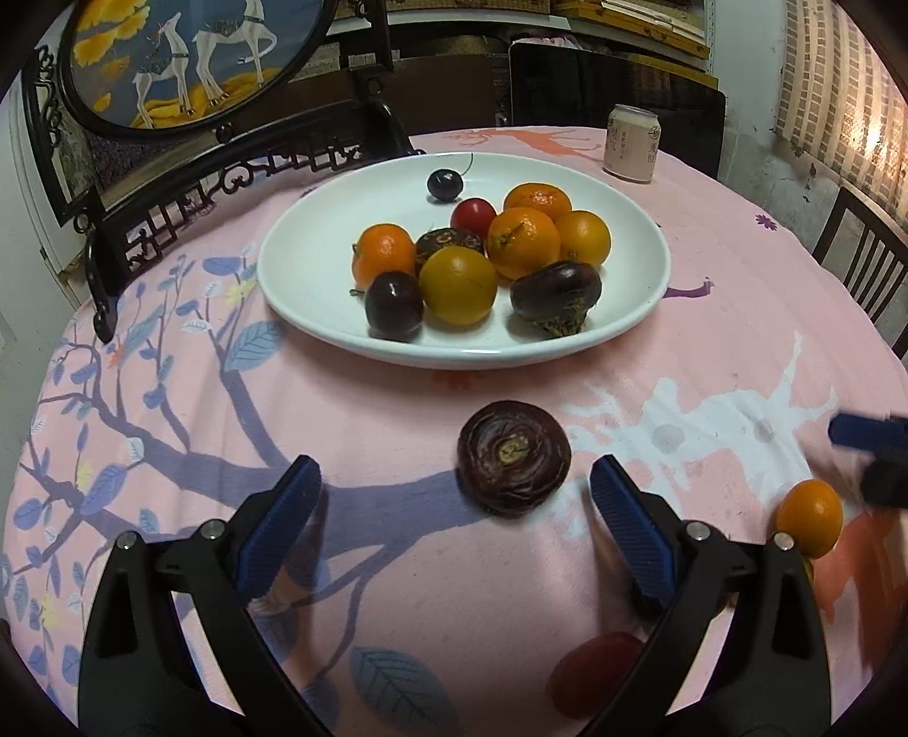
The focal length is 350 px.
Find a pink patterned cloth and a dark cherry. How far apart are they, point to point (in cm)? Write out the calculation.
Pink patterned cloth: at (424, 597), depth ≈ 9.6 cm
Dark cherry: at (392, 297), depth ≈ 14.5 cm
Offset in the image plane ≈ 10.7 cm
Depth offset = 14.5 − 9.6 = 4.9 cm
Distance = √(offset in the image plane² + depth offset²) = √(10.7² + 4.9²) = 11.8 cm
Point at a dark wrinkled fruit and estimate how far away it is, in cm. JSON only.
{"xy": [512, 446], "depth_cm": 11.2}
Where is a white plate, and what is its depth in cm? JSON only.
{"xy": [307, 251], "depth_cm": 20.9}
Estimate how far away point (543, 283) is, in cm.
13.3
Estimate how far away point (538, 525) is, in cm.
11.2
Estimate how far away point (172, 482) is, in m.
0.12
